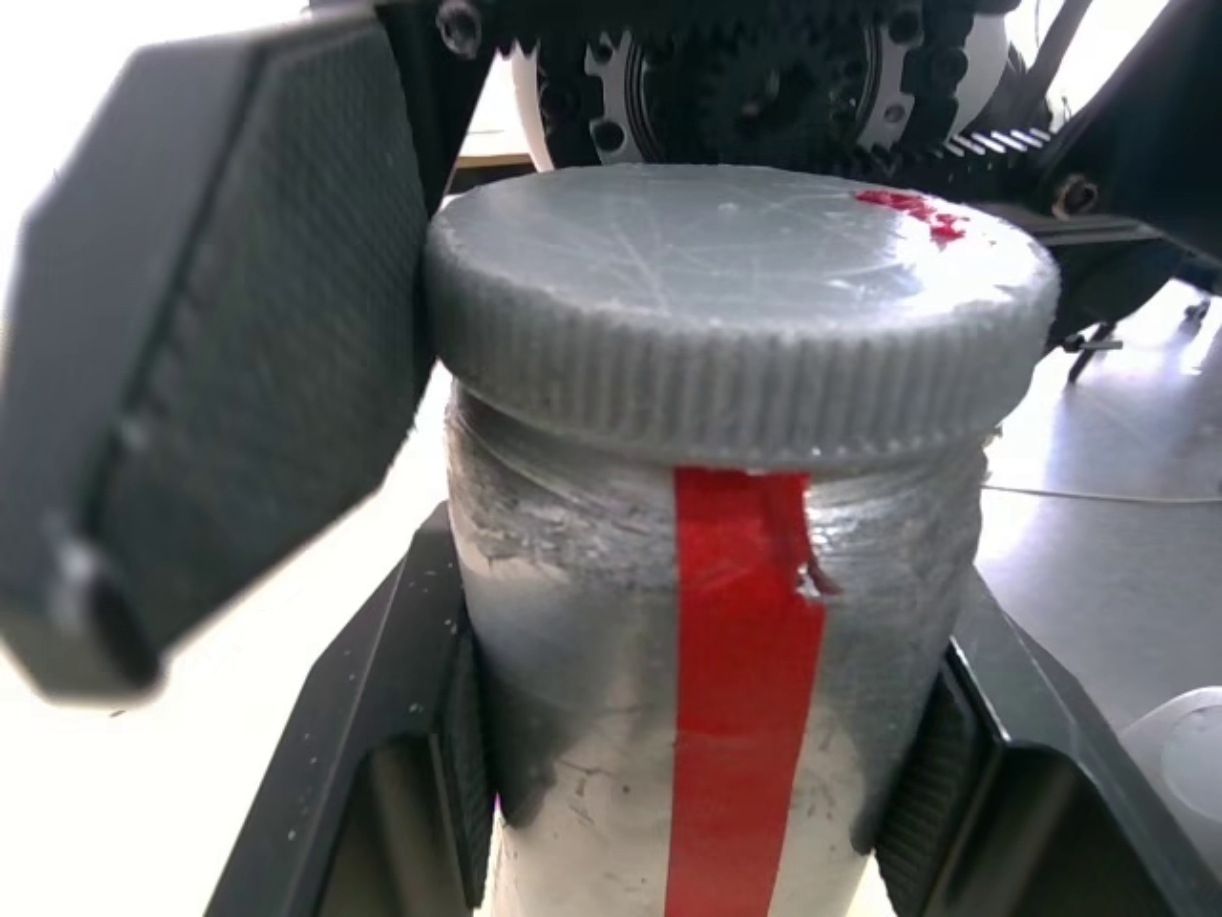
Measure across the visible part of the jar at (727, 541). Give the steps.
Physical size ≈ 4.2 cm
Edges: (457, 541), (976, 541)
Apparent size = 976 - 457 = 519 px
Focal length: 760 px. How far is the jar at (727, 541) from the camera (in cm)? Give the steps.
Distance = focal length * physical size / apparent size = 760 * 4.2 / 519 = 6.2 cm
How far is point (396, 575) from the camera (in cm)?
7.1
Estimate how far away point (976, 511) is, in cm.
6.0
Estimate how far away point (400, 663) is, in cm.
6.2
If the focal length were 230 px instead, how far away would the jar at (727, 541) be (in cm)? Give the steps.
Distance = focal length * physical size / apparent size = 230 * 4.2 / 519 = 1.9 cm
